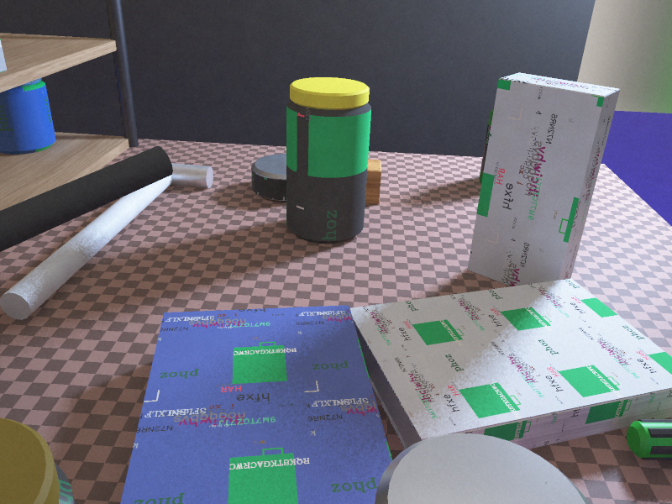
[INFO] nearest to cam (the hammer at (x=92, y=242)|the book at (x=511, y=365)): the book
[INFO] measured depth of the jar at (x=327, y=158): 55 cm
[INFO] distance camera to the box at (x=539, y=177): 48 cm
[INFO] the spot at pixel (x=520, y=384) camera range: 37 cm
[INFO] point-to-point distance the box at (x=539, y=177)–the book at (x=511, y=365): 17 cm
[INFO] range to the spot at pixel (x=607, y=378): 38 cm
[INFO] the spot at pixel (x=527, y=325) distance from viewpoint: 43 cm
